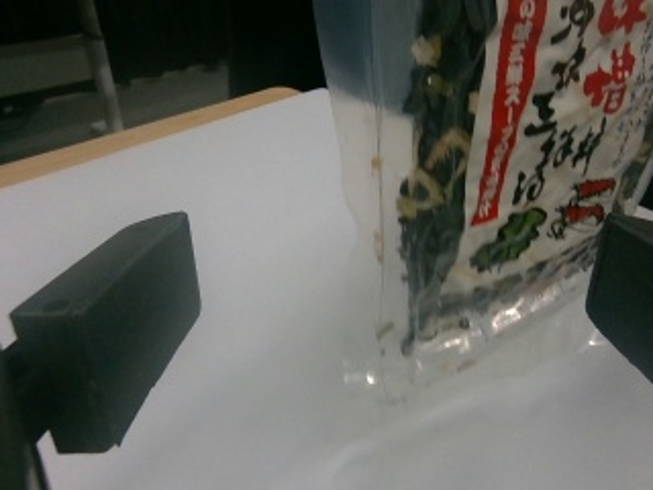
### Identify whichever of the surface at 282,456 and the surface at 101,129 lies farther from the camera. Format: JSON
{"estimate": "surface at 101,129"}

### Let me check the distance from the surface at 196,350 to the surface at 180,150. Give it in m. Round it. Format: JSON
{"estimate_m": 0.25}

### How far into the scene is the surface at 237,356, counting from the camera? Give it in m. Round it. Format: JSON
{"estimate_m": 0.26}

### Camera-to-surface at 196,350 range? Give it in m. Round it. Format: JSON
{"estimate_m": 0.26}

### How far apart are the surface at 282,386 and the surface at 282,456 in real space, point to point? Give it in m. Round it. Format: JSON
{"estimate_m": 0.04}

